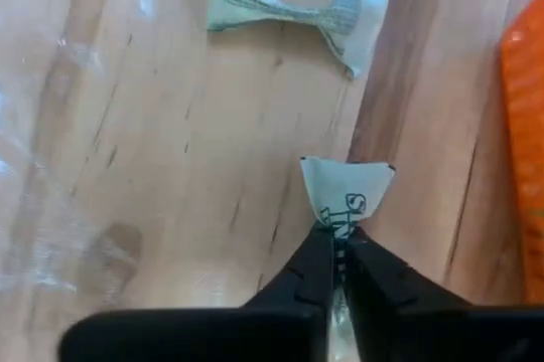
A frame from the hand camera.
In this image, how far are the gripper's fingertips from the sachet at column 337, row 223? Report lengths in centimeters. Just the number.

1.0

